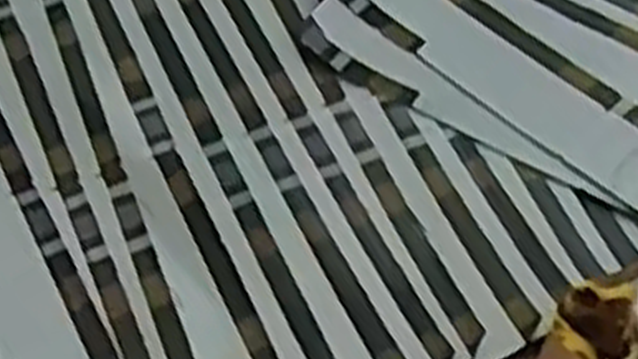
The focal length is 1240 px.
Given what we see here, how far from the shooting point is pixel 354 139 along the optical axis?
0.45 m

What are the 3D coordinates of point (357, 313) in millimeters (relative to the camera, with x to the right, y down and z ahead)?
(13, 43, 399)

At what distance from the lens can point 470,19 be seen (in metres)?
0.47

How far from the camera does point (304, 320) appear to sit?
16.06 inches

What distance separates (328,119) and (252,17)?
0.06m

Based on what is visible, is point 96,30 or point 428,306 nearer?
point 428,306

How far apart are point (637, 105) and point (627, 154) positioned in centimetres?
2.3

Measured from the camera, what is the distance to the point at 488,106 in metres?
0.45

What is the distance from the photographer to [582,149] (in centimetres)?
43.5

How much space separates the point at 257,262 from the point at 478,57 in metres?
0.12

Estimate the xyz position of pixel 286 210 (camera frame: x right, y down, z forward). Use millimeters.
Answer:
(-11, 11, 434)

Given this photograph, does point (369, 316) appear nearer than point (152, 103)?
Yes

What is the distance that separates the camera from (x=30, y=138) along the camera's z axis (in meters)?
0.46

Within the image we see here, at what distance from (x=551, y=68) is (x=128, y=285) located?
17.3cm

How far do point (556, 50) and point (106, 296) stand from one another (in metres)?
0.19

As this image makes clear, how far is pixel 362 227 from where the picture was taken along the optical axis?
0.43 meters

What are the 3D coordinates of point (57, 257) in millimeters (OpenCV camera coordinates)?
(-89, 27, 430)

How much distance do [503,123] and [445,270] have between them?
0.228 ft

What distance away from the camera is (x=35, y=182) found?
45.2 centimetres

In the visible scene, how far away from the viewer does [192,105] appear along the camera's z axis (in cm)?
46.4
